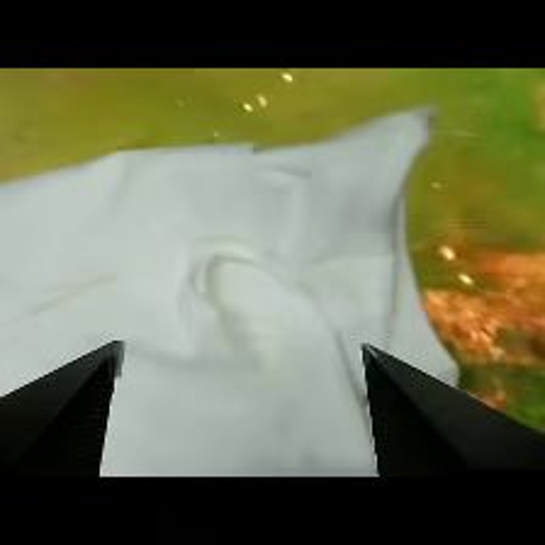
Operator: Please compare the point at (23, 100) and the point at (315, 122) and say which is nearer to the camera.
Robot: point at (315, 122)
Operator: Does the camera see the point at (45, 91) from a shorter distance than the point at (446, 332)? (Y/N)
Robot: N
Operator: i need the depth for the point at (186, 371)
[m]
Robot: 0.298
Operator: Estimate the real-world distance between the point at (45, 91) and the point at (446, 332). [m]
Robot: 0.255
